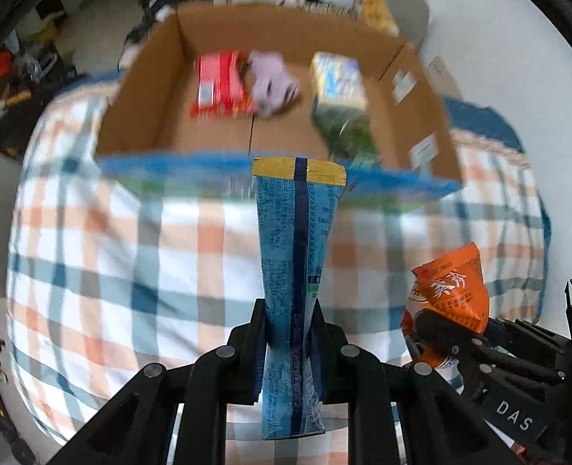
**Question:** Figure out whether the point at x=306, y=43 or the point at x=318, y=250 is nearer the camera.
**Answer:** the point at x=318, y=250

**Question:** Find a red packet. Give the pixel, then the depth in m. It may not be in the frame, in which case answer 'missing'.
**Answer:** x=218, y=84, 0.268 m

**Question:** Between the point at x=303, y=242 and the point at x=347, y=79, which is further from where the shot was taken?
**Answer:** the point at x=347, y=79

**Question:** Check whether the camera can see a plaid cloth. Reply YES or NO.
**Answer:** YES

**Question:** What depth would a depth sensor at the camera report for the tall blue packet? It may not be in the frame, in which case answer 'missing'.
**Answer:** ~0.090 m

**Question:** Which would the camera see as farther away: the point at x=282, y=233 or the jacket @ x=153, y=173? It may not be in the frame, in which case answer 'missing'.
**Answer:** missing

